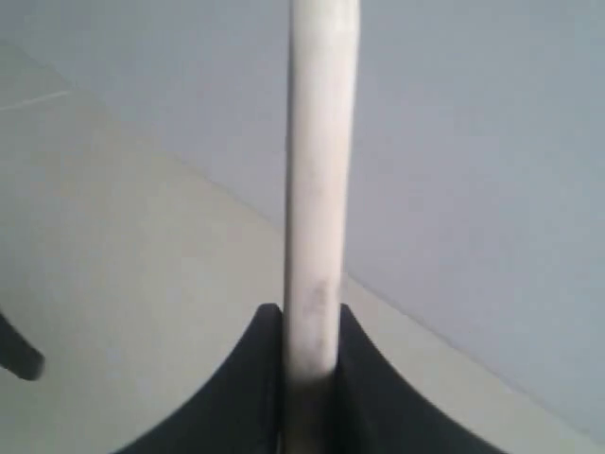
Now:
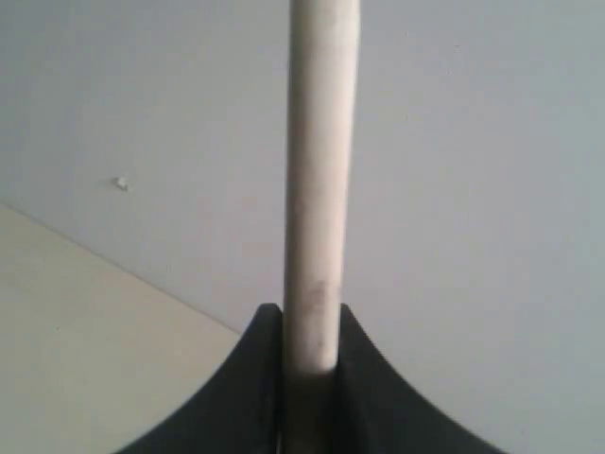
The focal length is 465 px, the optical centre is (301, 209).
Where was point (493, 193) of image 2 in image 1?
out of view
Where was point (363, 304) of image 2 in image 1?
[603, 300]
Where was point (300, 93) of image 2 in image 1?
moved
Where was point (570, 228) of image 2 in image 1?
out of view
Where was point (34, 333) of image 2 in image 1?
[197, 299]
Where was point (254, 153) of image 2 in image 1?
[433, 84]
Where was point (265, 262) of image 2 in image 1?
[449, 234]
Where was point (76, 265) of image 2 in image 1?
[243, 231]
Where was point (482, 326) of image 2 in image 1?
out of view
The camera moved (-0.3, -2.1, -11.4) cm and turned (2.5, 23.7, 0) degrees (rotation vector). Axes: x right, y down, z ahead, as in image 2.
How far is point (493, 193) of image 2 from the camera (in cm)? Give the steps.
Match in image 1: out of view, so can't triangulate
Depth ≈ 41.3 cm
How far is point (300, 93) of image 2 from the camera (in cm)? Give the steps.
Match in image 1: it moved, so can't triangulate
Depth ≈ 7.4 cm
